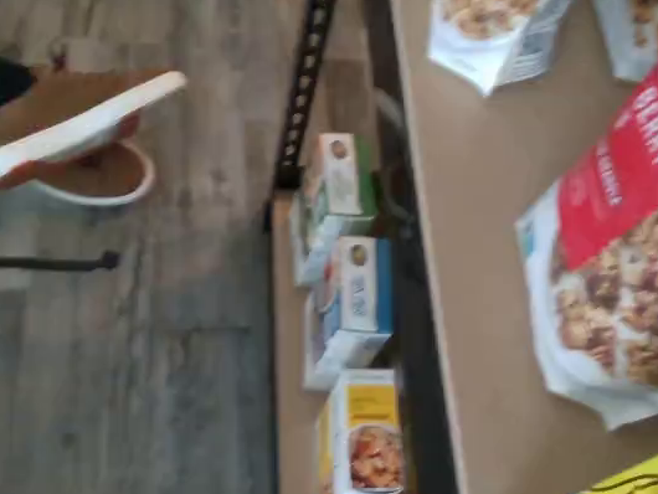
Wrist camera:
**Question:** Which is nearer in depth, point (41, 227) or point (558, 147)?
**Answer:** Point (558, 147)

**Question:** Depth reading at point (237, 154) (meters)? Round it.
**Answer:** Roughly 1.32 m

**Question:** Which object lies further away from the lens, point (458, 214) or point (126, 458)?
**Answer:** Point (126, 458)

**Question:** Is point (256, 96) nearer the camera than point (505, 92) is?
**Answer:** No

**Question:** In three-dimensional space, how far apart are point (256, 96) and point (505, 92) (meters)? Round it.
**Answer:** Roughly 0.99 m

**Question:** dist point (126, 458) to point (558, 147) (meters)? Round it.
**Answer:** Roughly 0.79 m

**Question:** What is the distance between point (458, 214) and point (41, 227), measured point to point (meters)? Round it.
**Answer:** Roughly 0.94 m

